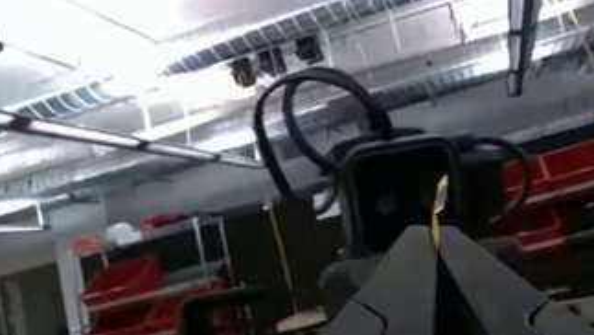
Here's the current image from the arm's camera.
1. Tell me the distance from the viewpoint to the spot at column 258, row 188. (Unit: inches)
Looks like 201.9in.
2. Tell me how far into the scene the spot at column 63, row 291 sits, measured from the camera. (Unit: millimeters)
The depth is 5069mm.
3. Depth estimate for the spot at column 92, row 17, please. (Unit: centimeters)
382.2cm from the camera.
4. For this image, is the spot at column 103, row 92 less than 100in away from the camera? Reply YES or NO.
NO.
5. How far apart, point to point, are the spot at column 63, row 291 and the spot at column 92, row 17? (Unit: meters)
That's roughly 2.362m.
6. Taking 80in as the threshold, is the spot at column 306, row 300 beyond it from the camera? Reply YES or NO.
YES.
